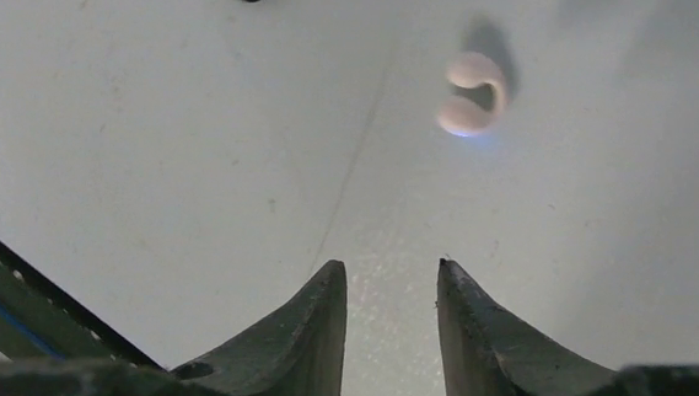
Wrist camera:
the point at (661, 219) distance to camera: 6.7 in
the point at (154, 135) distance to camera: 10.8 in
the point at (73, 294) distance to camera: 15.2 in
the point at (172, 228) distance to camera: 11.7 in
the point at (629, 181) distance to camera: 6.7 in
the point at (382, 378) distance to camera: 10.6 in
